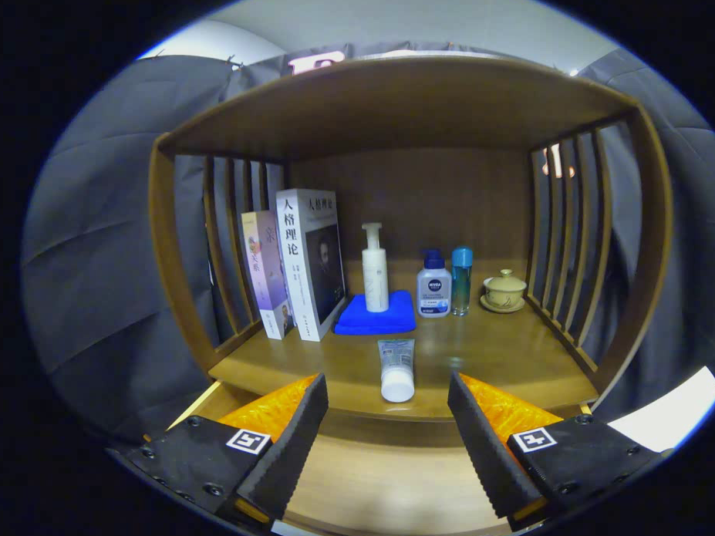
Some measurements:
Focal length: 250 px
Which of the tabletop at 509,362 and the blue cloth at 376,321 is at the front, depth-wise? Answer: tabletop
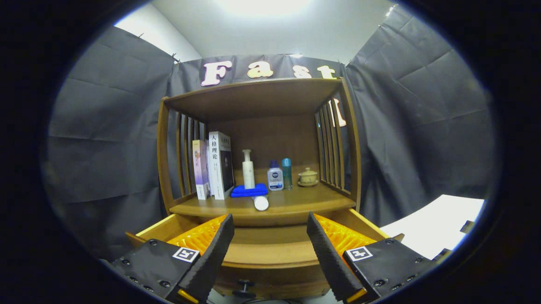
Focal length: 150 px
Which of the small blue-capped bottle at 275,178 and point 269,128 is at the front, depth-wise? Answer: small blue-capped bottle at 275,178
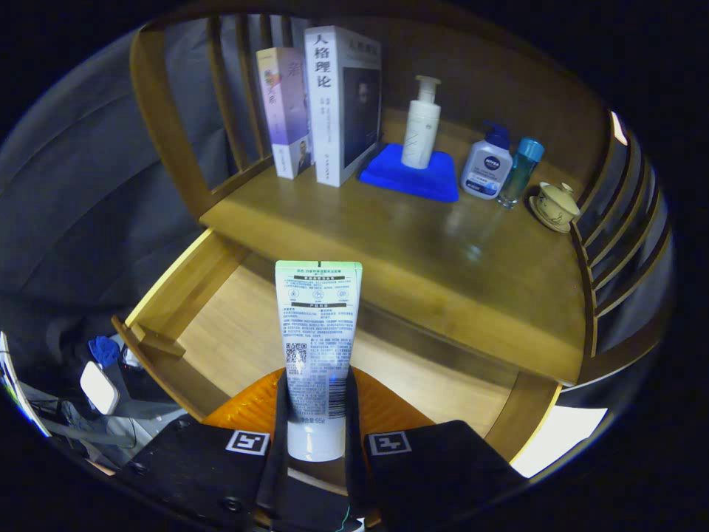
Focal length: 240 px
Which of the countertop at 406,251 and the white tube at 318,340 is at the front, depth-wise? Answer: white tube
